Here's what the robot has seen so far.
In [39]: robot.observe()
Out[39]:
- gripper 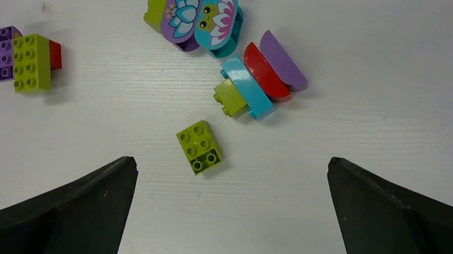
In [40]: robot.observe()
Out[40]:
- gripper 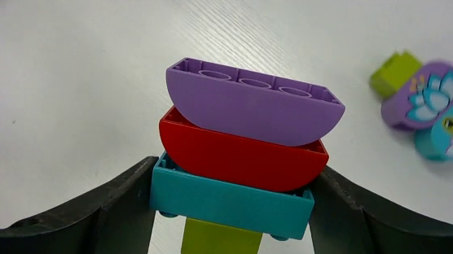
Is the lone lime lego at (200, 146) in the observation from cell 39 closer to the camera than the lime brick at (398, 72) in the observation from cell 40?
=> no
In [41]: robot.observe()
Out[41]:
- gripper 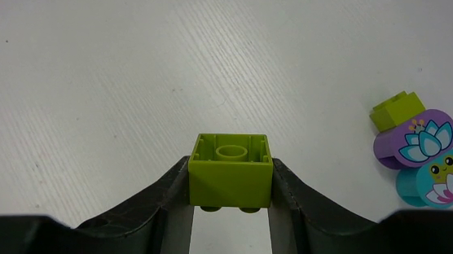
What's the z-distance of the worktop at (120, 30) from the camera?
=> 31.5 cm
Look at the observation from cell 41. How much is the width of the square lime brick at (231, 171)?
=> 3.1 cm
